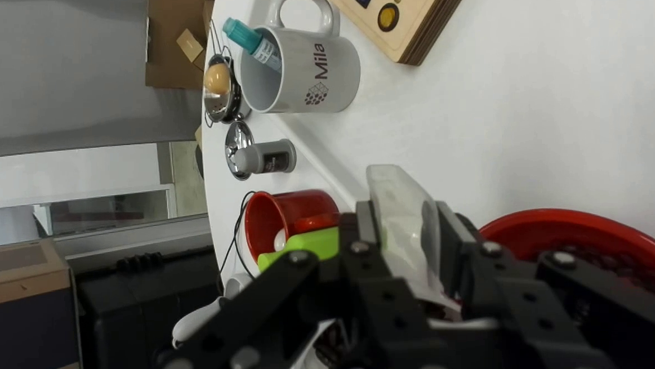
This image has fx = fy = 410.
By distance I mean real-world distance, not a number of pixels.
Euclidean the spot at (507, 129)–the spot at (151, 56)	852 mm
measured depth of the spot at (428, 237)	153 mm
shallower of the spot at (394, 137) and the spot at (151, 56)	the spot at (394, 137)
the spot at (154, 187) distance to camera	2349 mm
3D distance between the spot at (154, 187) and the spot at (394, 137)	2222 mm
the spot at (589, 125) depth from viewpoint	271 mm
Euclidean distance the spot at (589, 125) to the spot at (412, 90)	149 mm
